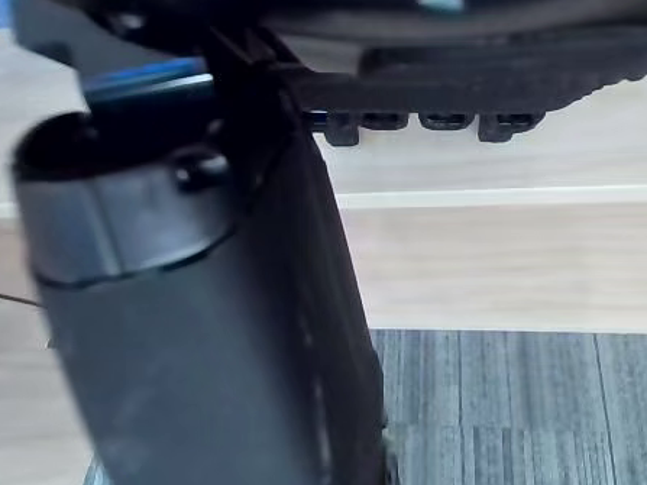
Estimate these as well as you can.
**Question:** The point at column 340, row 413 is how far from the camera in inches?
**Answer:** About 2.6 inches.

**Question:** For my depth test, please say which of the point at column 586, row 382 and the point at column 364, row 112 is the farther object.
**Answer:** The point at column 586, row 382.

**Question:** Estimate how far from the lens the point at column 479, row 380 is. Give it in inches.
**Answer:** About 22.8 inches.

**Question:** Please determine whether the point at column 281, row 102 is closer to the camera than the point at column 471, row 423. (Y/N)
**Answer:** Y.

